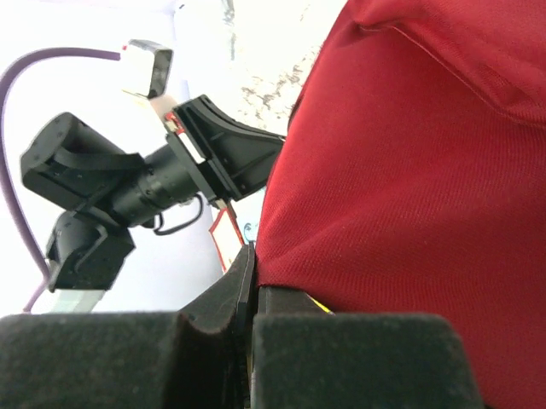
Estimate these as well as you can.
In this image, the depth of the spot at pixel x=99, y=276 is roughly 13.4 in.
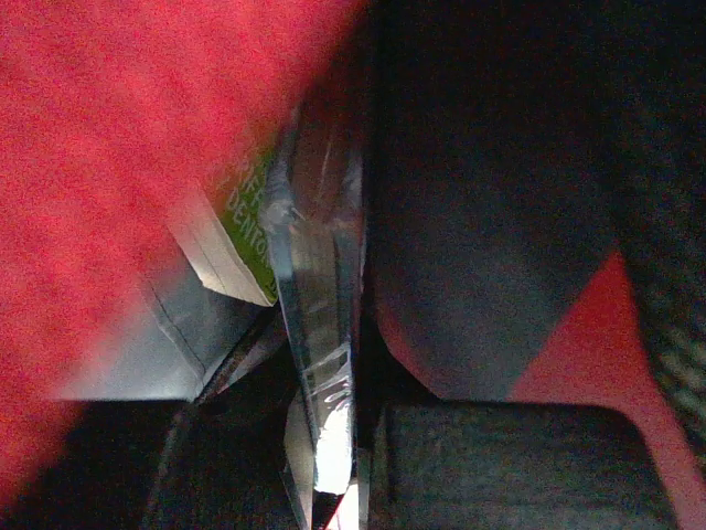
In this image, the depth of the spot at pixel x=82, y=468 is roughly 1.2 in.
